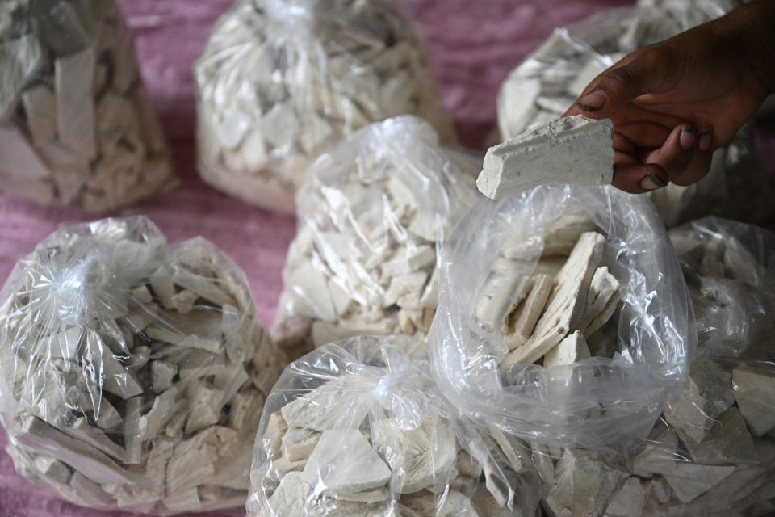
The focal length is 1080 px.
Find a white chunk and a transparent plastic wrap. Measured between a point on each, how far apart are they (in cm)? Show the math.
White chunk: pixel (550, 157), depth: about 66.1 cm
Transparent plastic wrap: pixel (561, 317), depth: about 68.5 cm
Difference across the image: about 10.0 cm
Depth difference = 68.5 - 66.1 = 2.4 cm
Distance = sqrt(difference across the image^2 + depth difference^2) = sqrt(10.0^2 + 2.4^2) = 10.3 cm
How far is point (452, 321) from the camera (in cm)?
70.0
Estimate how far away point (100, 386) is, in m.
0.69
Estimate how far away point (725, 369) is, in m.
0.70
